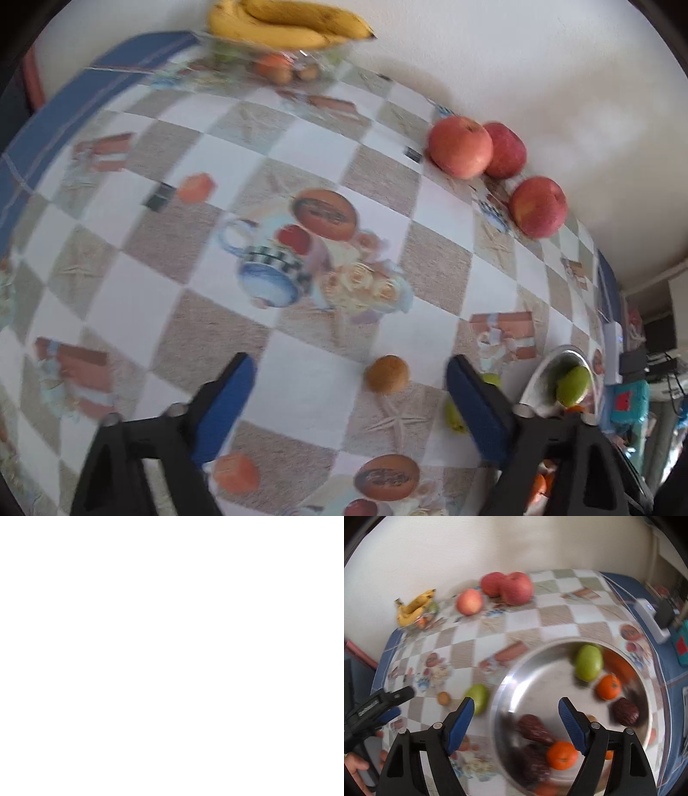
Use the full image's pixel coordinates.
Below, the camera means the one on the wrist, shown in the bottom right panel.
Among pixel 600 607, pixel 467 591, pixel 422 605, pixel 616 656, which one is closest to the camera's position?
pixel 616 656

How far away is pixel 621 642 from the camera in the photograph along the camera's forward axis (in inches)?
6.94

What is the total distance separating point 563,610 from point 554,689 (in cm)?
15.7

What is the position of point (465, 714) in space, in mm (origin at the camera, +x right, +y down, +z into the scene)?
(-38, 38, 91)

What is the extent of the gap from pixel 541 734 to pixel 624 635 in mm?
220

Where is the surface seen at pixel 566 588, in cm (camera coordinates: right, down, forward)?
(13.1, -19.1, 28.0)

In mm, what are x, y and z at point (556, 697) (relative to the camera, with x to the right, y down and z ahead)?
(60, 48, 180)

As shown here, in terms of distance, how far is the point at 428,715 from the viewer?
0.220 metres

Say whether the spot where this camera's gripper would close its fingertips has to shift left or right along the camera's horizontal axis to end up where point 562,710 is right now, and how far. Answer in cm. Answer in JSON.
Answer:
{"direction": "right", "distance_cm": 3.9}

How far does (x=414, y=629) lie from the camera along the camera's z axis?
397mm

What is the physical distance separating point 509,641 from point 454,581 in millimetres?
352

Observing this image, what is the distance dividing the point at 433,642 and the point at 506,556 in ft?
1.089

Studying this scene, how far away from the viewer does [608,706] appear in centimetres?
15.2

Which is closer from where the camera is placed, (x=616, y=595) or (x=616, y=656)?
(x=616, y=656)

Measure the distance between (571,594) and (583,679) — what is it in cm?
22.3

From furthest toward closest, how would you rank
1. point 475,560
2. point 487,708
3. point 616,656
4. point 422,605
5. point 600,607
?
1. point 422,605
2. point 475,560
3. point 600,607
4. point 487,708
5. point 616,656

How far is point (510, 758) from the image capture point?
14.3cm

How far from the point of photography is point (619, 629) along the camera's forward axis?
7.27 inches

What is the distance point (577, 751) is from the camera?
119 mm

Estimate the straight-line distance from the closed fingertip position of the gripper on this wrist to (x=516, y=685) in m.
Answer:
0.060

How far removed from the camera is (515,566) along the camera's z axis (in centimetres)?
33.2

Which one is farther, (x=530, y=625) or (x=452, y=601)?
(x=452, y=601)

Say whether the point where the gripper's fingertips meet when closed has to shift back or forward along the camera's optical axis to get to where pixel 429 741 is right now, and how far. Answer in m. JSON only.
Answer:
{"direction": "back", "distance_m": 0.075}

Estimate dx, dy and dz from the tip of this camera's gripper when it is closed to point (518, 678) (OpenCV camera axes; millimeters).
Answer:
(3, -16, 59)

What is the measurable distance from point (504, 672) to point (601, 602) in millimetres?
267

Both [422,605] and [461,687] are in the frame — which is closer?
[461,687]

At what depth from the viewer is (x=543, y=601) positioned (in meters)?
0.273
